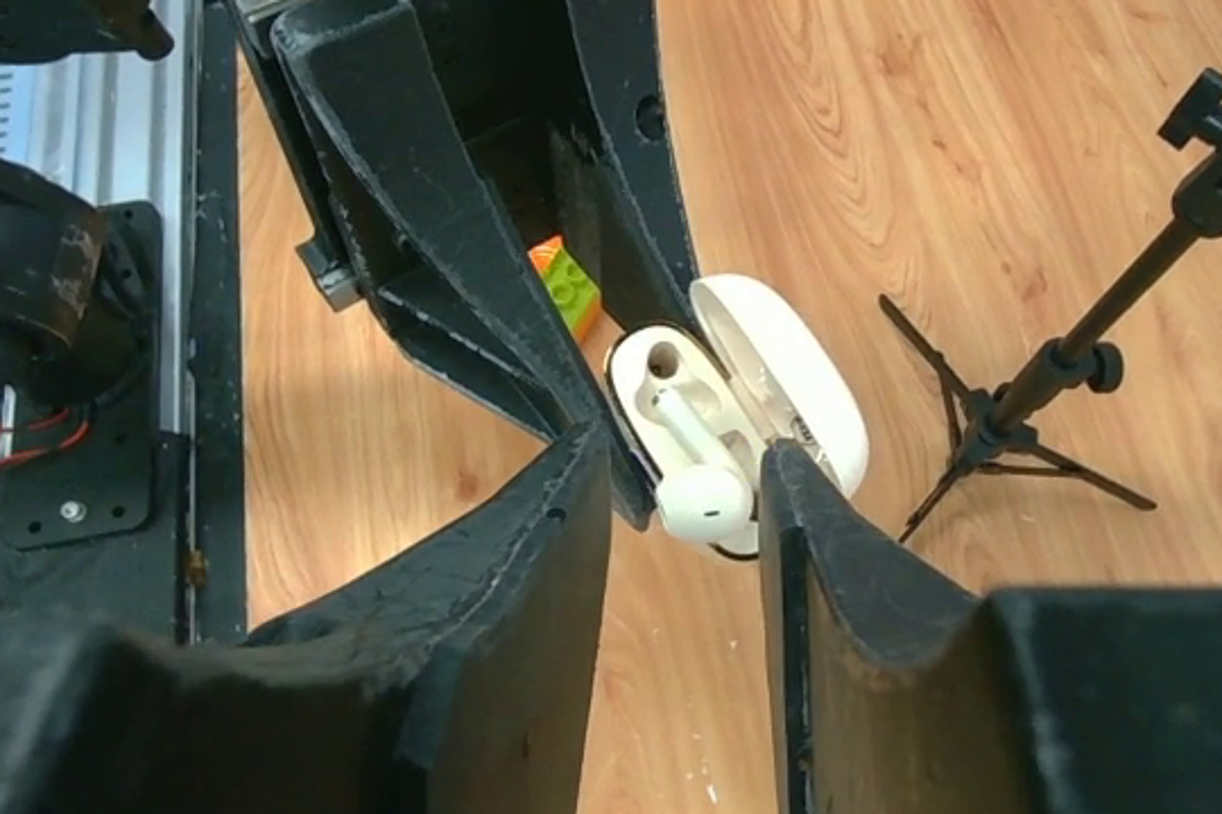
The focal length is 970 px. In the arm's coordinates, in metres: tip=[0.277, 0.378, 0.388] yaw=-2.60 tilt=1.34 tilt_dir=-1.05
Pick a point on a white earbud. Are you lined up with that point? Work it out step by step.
White earbud: at (707, 500)
Going straight down, the gripper lands at: (672, 523)
Offset right in the image ≈ 0.007 m
Offset up in the image ≈ 0.003 m
Image right, in the arm's axes = (cos(yaw), sin(yaw)) = (cos(-2.60), sin(-2.60)) = (-0.857, -0.516)
Image up, in the arm's axes = (-sin(yaw), cos(yaw)) = (0.516, -0.857)
Move = offset right × image right + offset up × image up = 0.007 × (-0.857, -0.516) + 0.003 × (0.516, -0.857) = (-0.004, -0.006) m
Target = tip + move = (0.277, 0.378) + (-0.004, -0.006) = (0.273, 0.372) m
Length of the move = √((-0.004)² + (-0.006)²) = 0.007 m
Lined up (within 0.02 m)? 0.007 < 0.02, so yes
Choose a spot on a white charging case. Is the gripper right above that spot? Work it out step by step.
White charging case: at (761, 383)
Going straight down, the gripper lands at: (672, 523)
Offset right in the image ≈ 0.016 m
Offset up in the image ≈ 0.025 m
Image right, in the arm's axes = (cos(yaw), sin(yaw)) = (cos(-2.60), sin(-2.60)) = (-0.857, -0.516)
Image up, in the arm's axes = (-sin(yaw), cos(yaw)) = (0.516, -0.857)
Move = offset right × image right + offset up × image up = 0.016 × (-0.857, -0.516) + 0.025 × (0.516, -0.857) = (-0.001, -0.030) m
Target = tip + move = (0.277, 0.378) + (-0.001, -0.030) = (0.276, 0.348) m
Length of the move = √((-0.001)² + (-0.030)²) = 0.030 m
Lined up (within 0.02 m)? 0.030 ≥ 0.02, so no
